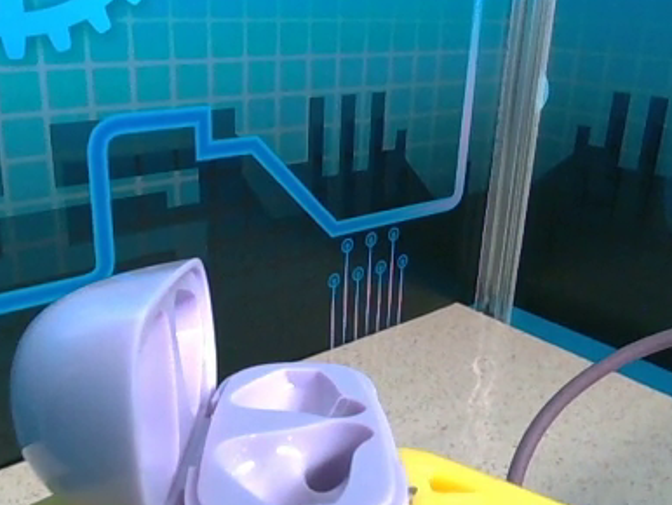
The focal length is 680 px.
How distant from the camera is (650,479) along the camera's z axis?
0.613m

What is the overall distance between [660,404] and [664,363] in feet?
0.340

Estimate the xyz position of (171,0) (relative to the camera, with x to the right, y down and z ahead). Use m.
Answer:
(-0.139, -0.212, 0.558)

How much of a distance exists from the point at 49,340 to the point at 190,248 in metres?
0.592

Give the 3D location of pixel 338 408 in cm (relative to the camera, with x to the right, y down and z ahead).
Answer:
(0.0, 1.8, 8.0)

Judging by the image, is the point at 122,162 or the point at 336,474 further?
the point at 122,162

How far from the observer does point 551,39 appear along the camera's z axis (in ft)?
2.755

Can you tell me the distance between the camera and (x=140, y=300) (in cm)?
6.5

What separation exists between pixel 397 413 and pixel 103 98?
409mm

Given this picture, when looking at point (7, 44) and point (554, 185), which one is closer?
point (7, 44)

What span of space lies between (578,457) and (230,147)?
43.2 cm

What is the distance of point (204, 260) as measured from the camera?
65.5cm

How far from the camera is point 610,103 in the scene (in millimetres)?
803

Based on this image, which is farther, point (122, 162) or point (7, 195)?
point (122, 162)

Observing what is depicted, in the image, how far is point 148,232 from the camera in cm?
60.6

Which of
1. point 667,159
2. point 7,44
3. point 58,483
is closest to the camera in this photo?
point 58,483

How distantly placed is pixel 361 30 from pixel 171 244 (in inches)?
11.65

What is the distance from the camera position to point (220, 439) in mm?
66

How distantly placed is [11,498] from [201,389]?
55.6 cm

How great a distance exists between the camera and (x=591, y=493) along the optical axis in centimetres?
59.0

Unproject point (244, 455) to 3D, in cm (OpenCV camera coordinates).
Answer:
(-0.9, 1.9, 6.5)

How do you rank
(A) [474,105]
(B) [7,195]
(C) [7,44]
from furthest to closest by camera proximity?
(A) [474,105]
(B) [7,195]
(C) [7,44]

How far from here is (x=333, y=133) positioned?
716mm
